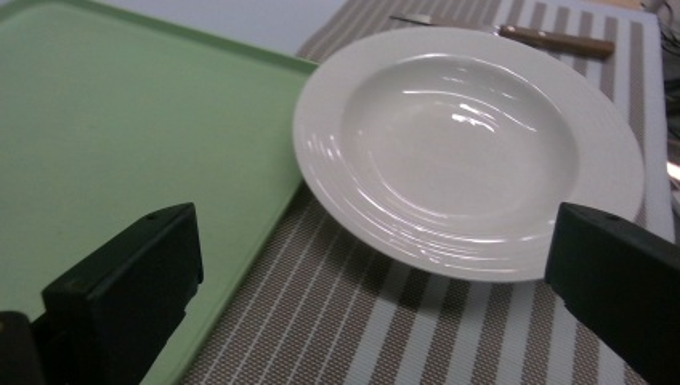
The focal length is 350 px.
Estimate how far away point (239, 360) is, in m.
0.177
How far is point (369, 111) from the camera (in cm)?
26.0
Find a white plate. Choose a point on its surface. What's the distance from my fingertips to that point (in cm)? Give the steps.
Where the fingertips would meet: at (367, 212), depth: about 11.2 cm
White plate: at (469, 145), depth: about 25.2 cm
Ahead = object depth - fingertip depth = 25.2 - 11.2 = 14.0 cm
Right of the fingertips: about 8.5 cm
Down from the fingertips: about -4.0 cm
Distance = sqrt(ahead^2 + right^2 + down^2) = sqrt(14.0^2 + 8.5^2 + (-4.0)^2) = 16.9 cm
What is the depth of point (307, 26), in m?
0.351
